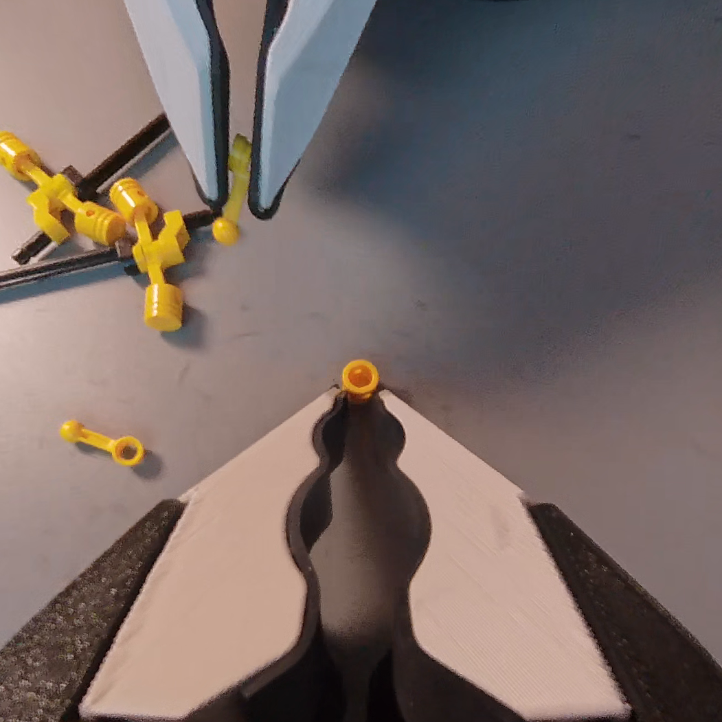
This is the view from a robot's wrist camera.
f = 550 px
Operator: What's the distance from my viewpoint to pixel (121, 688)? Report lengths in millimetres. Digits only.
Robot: 61
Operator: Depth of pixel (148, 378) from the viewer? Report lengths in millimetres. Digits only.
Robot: 157
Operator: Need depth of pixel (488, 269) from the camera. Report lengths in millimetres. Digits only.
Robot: 176
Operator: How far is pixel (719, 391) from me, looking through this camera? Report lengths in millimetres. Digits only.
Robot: 162
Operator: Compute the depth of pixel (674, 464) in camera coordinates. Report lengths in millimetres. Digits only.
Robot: 153
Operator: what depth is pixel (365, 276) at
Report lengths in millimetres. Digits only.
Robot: 173
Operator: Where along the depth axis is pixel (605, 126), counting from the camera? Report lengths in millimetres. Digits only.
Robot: 199
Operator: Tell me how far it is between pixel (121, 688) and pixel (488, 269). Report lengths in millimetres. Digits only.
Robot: 149
